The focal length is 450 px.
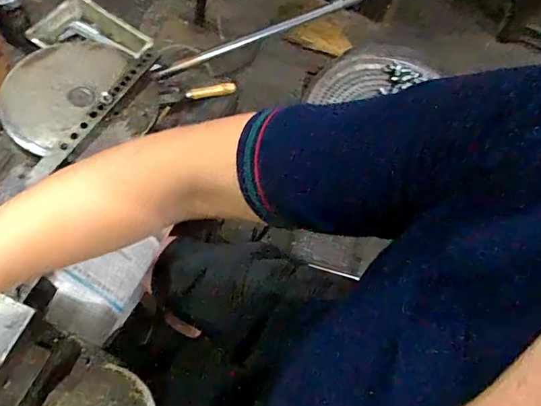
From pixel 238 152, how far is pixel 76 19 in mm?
645

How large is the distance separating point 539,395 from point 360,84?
0.785 meters

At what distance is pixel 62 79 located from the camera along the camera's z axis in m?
0.561

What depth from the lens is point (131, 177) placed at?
0.930 feet

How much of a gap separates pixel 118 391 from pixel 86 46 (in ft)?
1.460

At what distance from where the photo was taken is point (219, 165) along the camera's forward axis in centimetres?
28.4

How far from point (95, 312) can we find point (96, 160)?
35.7 cm

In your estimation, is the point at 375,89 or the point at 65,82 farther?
the point at 375,89

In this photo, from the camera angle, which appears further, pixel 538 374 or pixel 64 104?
pixel 64 104

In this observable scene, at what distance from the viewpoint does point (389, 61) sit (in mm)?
911

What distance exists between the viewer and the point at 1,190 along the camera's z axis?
52.9 centimetres

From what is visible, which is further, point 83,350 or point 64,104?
point 64,104

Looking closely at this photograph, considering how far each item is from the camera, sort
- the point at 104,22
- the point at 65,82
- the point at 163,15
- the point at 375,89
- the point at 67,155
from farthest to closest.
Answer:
1. the point at 163,15
2. the point at 375,89
3. the point at 104,22
4. the point at 65,82
5. the point at 67,155

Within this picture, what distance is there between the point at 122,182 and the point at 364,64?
72.9cm

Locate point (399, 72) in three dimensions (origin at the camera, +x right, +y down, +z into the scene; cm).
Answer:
(26.1, -26.5, 90.8)

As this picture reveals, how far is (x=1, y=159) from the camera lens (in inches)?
20.73

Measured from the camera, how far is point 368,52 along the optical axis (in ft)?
3.017

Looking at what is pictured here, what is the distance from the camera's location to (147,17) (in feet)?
6.213

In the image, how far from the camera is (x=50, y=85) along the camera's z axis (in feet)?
1.812

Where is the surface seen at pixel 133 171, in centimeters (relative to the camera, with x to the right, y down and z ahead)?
(-8.8, -2.0, 28.3)

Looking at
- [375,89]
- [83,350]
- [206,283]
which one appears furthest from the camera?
[375,89]

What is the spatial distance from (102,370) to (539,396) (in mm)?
342

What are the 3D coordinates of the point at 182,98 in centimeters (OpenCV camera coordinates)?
(-14.7, -17.4, 73.2)
